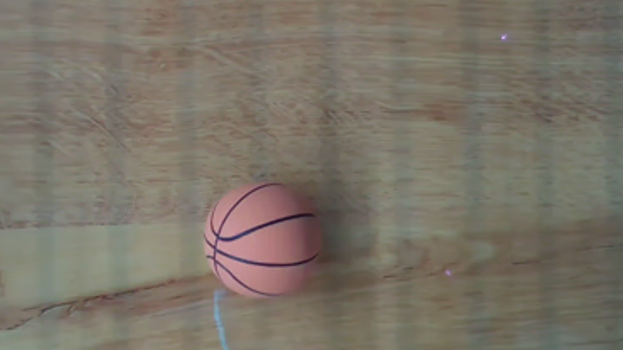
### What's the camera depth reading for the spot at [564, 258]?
approx. 43.5 cm

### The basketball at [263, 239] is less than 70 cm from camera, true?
yep

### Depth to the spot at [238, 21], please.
approx. 42.2 cm

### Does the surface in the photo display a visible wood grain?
Yes, it does.

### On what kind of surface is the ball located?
The ball is on a wooden surface.

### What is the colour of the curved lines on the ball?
The curved lines on the ball are dark, close to black.

